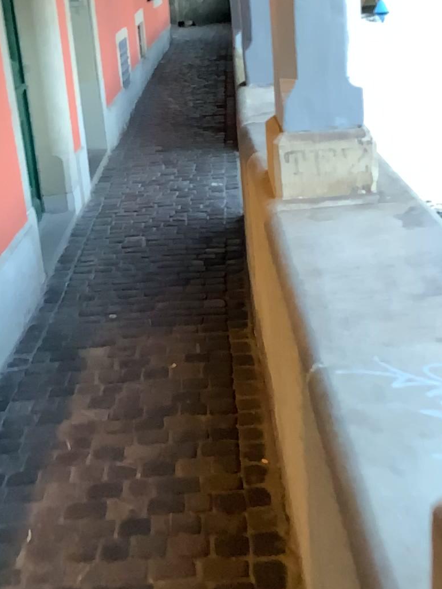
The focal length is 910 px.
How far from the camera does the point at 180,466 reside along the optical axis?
8.63 feet

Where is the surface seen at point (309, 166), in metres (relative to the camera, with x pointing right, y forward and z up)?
(0.24, 2.45, 0.35)

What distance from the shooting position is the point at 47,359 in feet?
11.1

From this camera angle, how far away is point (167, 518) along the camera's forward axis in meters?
2.40

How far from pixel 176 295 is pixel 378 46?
5.67ft

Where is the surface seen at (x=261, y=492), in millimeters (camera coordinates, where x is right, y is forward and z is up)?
(109, 2479, -523)

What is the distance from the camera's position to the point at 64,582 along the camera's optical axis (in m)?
2.18

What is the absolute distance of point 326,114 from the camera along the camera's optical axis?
2.43 m

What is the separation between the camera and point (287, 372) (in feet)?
6.30

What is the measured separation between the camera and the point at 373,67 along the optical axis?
7.98ft

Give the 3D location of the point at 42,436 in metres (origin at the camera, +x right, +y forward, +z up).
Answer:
(-0.55, 2.85, -0.43)

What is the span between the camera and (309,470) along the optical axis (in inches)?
70.7

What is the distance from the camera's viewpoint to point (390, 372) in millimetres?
1499
